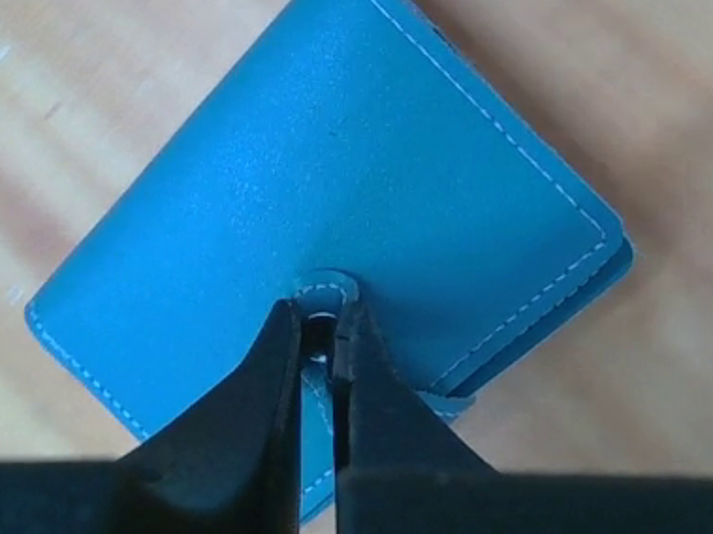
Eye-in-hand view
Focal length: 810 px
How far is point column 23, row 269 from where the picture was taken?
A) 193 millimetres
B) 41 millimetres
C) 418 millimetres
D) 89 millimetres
A) 193 millimetres
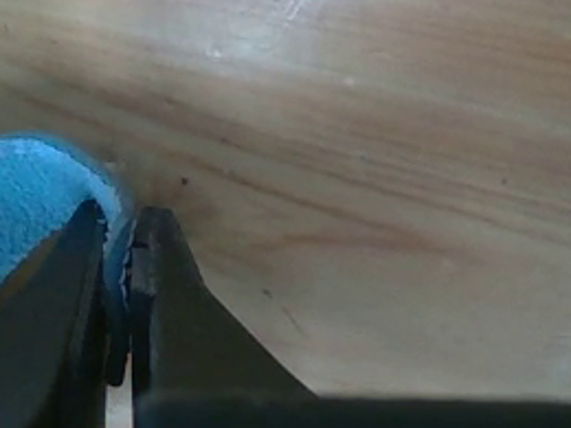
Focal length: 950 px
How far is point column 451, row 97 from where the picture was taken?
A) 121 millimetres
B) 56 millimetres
A) 121 millimetres
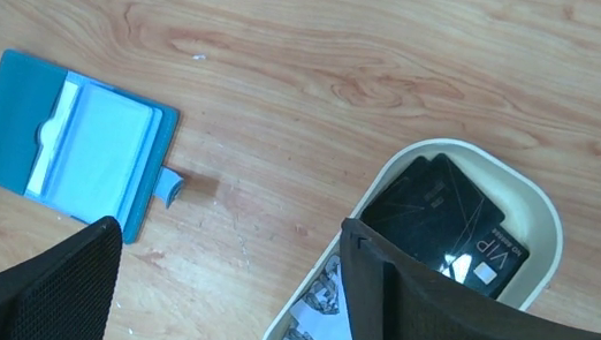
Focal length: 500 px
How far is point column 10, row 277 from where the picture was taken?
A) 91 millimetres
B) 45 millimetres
A) 91 millimetres
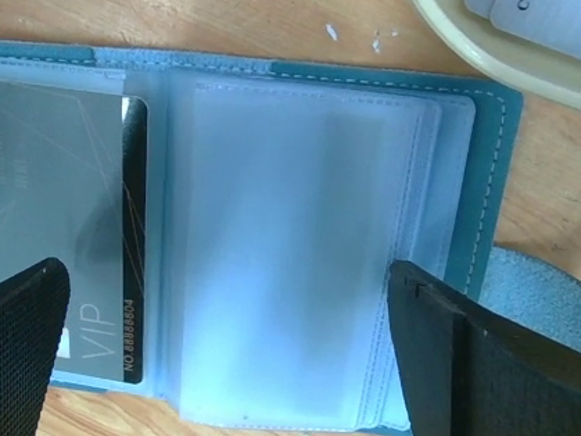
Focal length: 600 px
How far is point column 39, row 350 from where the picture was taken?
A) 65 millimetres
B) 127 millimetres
B) 127 millimetres
